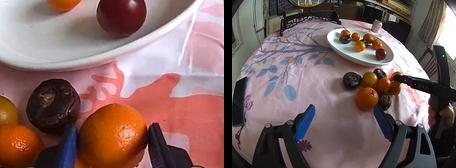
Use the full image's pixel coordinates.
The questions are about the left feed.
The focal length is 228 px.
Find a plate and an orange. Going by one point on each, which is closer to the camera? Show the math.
Plate: pixel (14, 38), depth ~ 21.5 cm
Orange: pixel (113, 138), depth ~ 10.7 cm
Comparison: 10.7 < 21.5
Closer: orange
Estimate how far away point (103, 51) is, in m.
0.181
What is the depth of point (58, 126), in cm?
14.3
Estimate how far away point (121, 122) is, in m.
0.112
